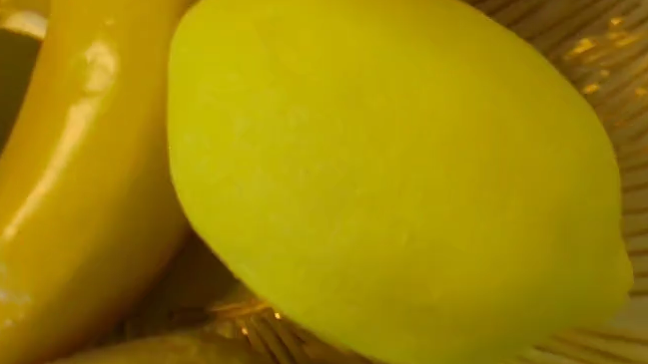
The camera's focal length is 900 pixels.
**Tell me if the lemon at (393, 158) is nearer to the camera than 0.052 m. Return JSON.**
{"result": false}

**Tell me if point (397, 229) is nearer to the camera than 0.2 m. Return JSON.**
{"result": true}

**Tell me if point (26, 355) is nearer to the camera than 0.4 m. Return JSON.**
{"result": true}

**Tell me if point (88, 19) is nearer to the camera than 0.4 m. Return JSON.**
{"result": true}

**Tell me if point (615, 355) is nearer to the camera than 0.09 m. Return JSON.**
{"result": false}

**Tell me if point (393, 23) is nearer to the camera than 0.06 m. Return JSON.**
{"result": false}

